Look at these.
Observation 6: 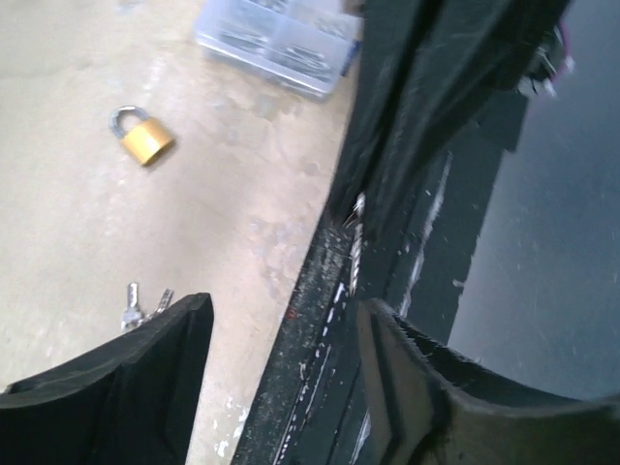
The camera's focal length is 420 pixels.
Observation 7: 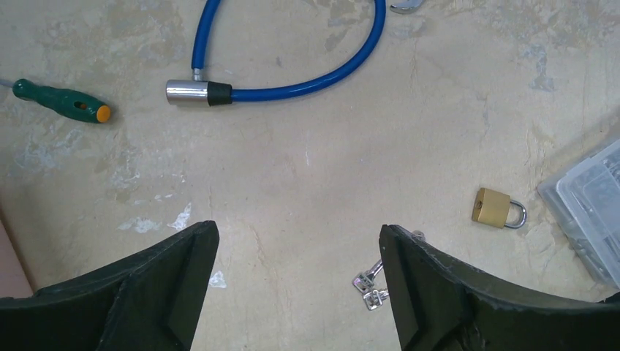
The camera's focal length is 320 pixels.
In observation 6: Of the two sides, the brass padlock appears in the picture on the left.
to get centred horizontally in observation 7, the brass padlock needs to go left.
